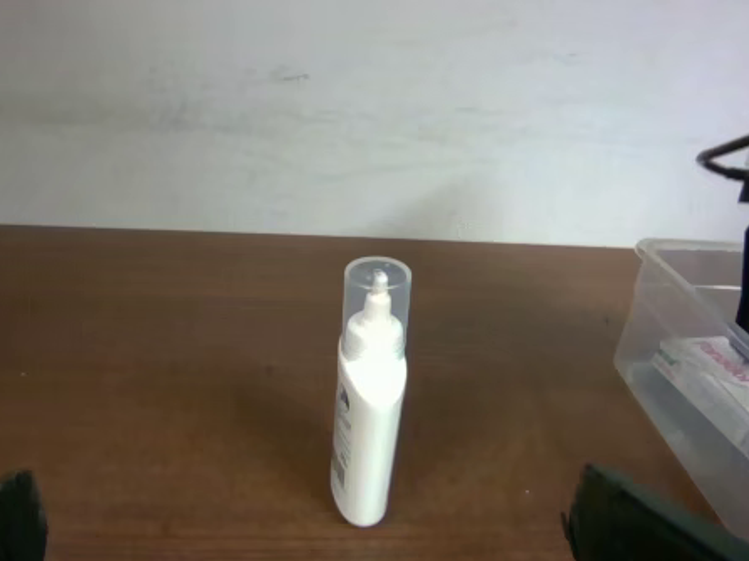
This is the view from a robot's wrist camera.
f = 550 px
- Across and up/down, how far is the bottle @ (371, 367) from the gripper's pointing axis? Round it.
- Go 3 centimetres right and 6 centimetres down.
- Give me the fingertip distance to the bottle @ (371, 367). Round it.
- The gap is 15 centimetres.
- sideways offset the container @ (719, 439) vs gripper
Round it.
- About 23 centimetres right.
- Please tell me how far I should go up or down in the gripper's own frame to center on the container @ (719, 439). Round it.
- Shift 13 centimetres down.
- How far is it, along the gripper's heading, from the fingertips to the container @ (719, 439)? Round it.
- 17 centimetres ahead.
